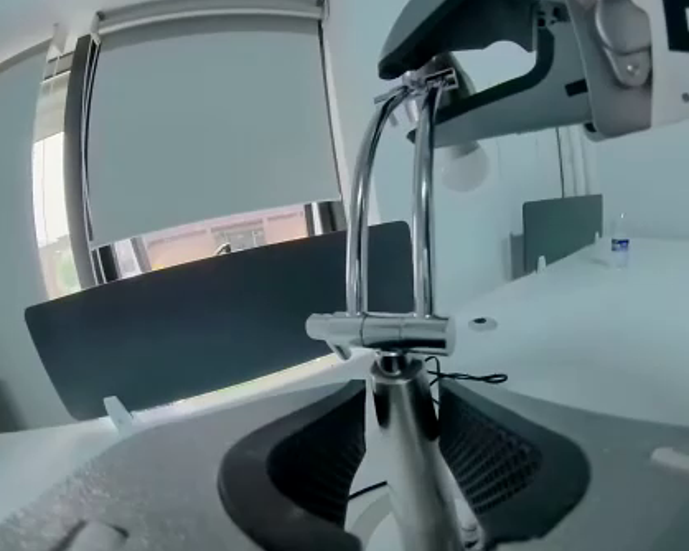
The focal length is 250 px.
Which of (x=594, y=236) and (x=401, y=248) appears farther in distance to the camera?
(x=594, y=236)

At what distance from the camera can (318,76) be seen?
66.4cm

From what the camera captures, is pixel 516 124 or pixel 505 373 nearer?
pixel 516 124

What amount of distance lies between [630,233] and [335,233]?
1506 mm

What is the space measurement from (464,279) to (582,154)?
966mm

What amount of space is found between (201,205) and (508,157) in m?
1.01

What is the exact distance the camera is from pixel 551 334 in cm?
37.4

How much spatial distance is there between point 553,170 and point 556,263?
51.6 cm

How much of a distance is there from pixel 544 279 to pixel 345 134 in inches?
30.07

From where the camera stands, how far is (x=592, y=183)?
82.1 cm

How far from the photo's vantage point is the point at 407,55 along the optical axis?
0.342 ft

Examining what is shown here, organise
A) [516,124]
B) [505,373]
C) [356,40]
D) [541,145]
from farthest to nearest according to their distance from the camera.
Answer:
[541,145] > [356,40] > [505,373] > [516,124]

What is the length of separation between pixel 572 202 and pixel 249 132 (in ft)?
3.87

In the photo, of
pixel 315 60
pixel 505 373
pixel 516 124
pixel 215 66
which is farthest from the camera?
pixel 315 60

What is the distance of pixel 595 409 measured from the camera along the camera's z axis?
194 mm

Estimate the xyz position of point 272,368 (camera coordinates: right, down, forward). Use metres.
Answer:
(-0.144, 0.180, 0.487)

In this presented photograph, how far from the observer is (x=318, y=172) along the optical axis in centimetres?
72.1

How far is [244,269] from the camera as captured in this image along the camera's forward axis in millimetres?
448

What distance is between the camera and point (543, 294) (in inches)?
20.99

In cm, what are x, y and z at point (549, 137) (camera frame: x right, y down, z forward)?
(93.3, -66.7, 80.9)

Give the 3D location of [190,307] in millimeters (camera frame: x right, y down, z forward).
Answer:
(-272, 57, 429)

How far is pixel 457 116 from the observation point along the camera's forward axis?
10.4 cm
